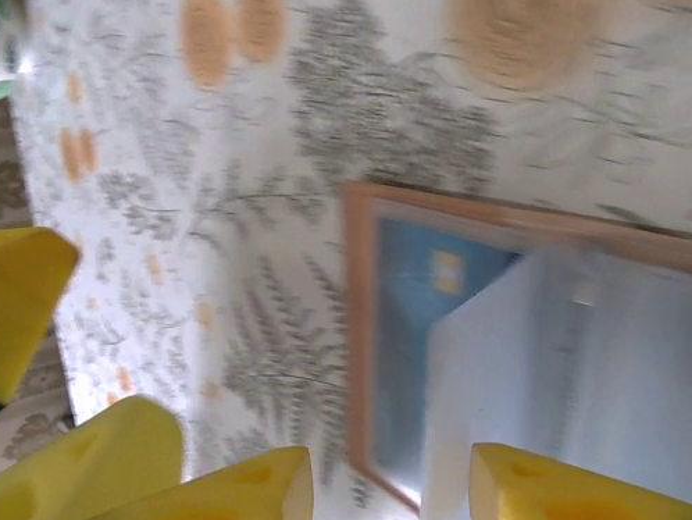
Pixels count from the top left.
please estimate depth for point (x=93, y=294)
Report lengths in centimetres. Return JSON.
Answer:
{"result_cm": 42.0}
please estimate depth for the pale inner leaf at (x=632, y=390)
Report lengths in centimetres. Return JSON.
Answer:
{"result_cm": 11.6}
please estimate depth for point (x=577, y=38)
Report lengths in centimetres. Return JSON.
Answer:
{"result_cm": 11.1}
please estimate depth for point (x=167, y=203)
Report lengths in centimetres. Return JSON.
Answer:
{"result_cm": 28.5}
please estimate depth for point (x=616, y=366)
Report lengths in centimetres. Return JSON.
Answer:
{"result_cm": 11.8}
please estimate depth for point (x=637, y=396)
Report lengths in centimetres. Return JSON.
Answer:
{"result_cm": 11.6}
